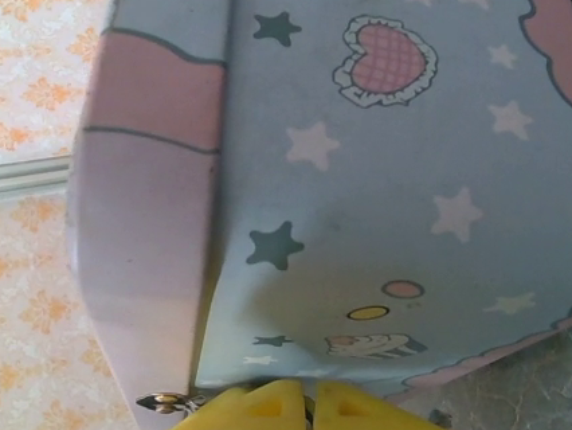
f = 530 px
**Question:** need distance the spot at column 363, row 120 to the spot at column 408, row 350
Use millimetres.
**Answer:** Roughly 44 mm.

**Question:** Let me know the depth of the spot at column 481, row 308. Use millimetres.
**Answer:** Roughly 77 mm.

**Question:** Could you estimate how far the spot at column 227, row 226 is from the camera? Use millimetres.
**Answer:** Roughly 64 mm.

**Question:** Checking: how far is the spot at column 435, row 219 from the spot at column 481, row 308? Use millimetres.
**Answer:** Roughly 19 mm.

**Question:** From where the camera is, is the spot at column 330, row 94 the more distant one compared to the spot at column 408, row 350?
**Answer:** Nope.

